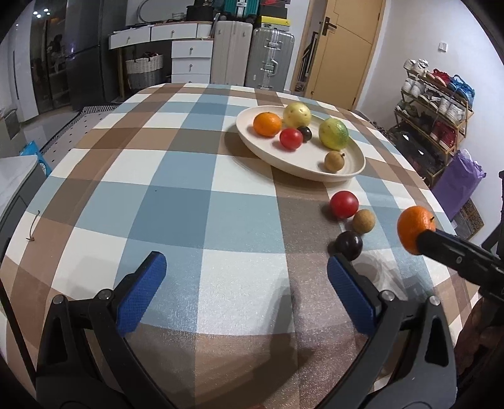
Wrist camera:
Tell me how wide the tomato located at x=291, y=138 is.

My estimate is 1.2 in.

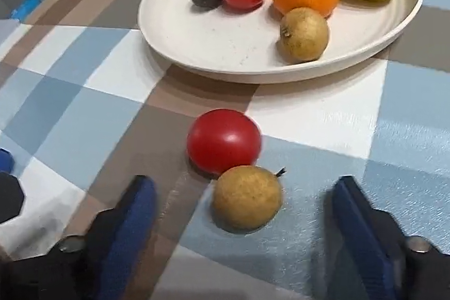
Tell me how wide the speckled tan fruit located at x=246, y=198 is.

My estimate is 1.0 in.

